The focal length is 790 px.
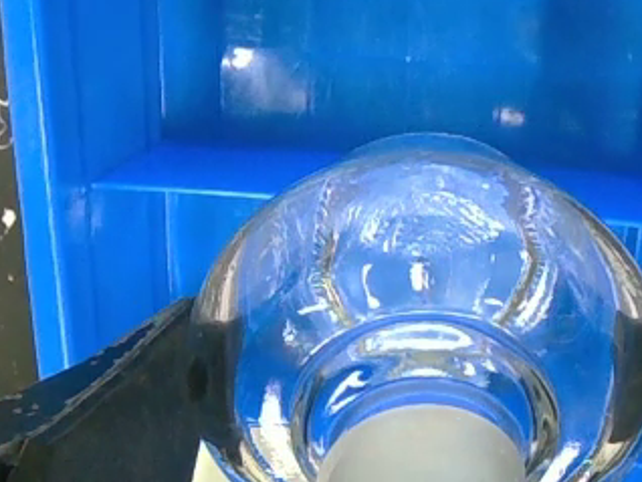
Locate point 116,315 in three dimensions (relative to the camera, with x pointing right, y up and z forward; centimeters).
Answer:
(-6.6, -2.4, 27.4)

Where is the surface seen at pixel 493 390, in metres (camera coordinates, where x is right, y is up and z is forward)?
(0.024, -0.021, 0.107)

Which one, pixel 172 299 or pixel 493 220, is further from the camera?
pixel 172 299

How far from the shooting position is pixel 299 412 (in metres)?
0.118

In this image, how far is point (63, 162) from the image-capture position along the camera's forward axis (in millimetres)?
232

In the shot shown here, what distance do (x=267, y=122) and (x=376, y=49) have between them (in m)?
0.048

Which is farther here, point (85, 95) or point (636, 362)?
point (85, 95)

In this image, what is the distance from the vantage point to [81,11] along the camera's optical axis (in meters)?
0.233

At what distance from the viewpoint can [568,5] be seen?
0.261m

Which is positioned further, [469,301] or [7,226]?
[7,226]

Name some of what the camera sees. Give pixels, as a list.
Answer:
- clear round-bottomed glass flask (429, 307)

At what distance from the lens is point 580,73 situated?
0.268m

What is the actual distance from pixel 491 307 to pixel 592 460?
1.26 inches

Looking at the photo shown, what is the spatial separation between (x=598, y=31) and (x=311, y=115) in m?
0.106

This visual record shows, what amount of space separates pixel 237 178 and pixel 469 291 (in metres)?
0.161

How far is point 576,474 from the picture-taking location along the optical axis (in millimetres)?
120

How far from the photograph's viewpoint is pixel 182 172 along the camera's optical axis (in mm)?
266

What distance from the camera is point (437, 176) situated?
116 millimetres
